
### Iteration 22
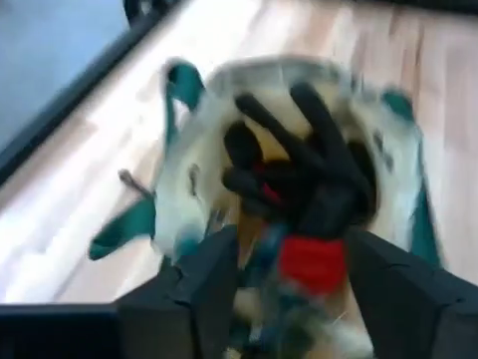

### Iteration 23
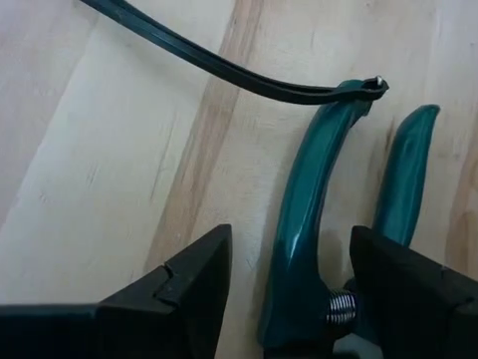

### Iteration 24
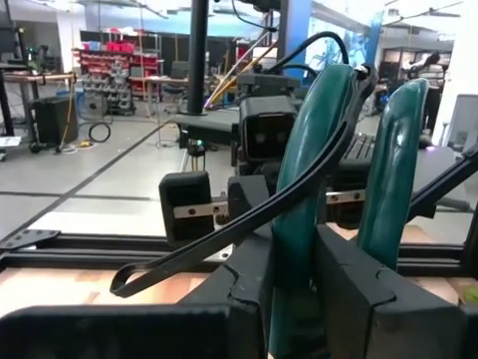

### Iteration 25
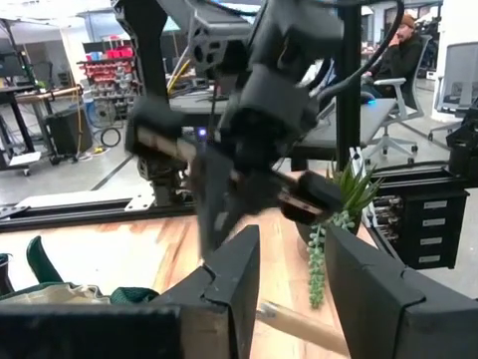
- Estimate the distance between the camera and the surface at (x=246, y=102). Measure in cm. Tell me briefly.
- 23.8 cm or so.
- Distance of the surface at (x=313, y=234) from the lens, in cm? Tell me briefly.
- It's 43.3 cm away.
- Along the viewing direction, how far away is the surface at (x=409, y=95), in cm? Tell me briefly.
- Roughly 275.1 cm.
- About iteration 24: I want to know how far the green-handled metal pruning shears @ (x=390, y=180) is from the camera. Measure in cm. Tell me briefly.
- Roughly 10.1 cm.
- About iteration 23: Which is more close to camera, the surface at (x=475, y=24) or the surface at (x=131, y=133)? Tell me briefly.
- The nearer one is the surface at (x=131, y=133).
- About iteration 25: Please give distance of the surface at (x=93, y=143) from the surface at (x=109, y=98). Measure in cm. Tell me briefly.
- About 89.1 cm apart.
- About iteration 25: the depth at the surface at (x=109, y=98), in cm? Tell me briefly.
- Around 493.1 cm.
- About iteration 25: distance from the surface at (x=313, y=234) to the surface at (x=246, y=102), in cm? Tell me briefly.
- 25.5 cm or so.
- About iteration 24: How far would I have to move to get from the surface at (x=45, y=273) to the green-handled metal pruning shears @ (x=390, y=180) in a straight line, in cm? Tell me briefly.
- Around 51.6 cm.
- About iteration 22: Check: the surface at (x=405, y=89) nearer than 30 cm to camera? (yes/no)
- no
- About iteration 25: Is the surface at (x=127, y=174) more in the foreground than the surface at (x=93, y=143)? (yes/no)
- yes
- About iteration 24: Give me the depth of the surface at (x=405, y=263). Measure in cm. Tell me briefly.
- About 49.4 cm from the camera.
